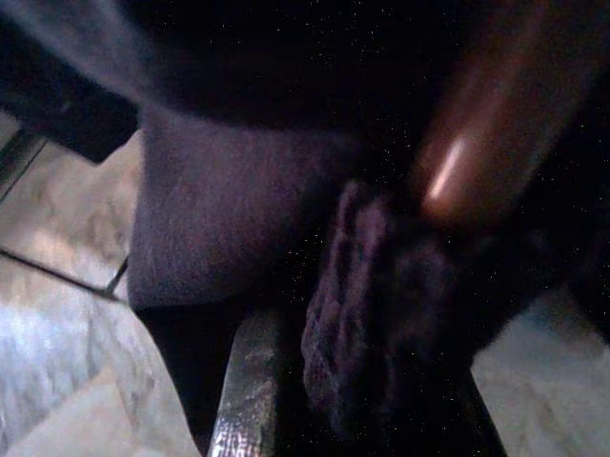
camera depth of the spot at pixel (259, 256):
7 cm
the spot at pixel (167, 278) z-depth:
9 cm
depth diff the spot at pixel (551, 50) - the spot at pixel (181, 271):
-4 cm
